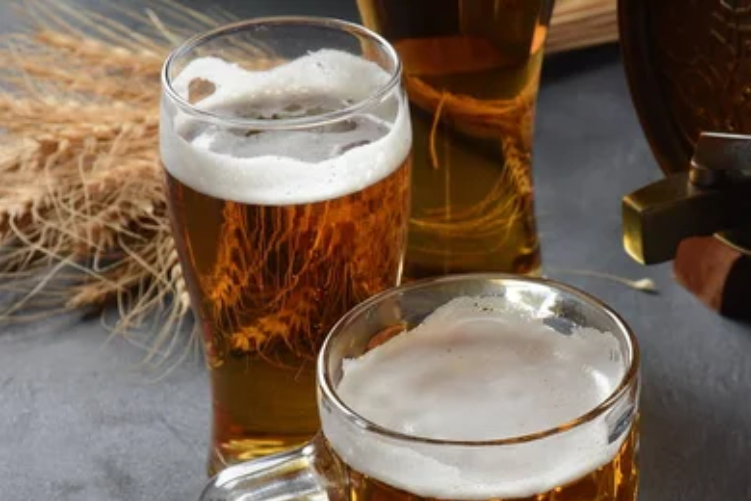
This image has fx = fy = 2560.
A ruler laid along the rim of glass seen at (482, 278) would read about 9.5 centimetres.
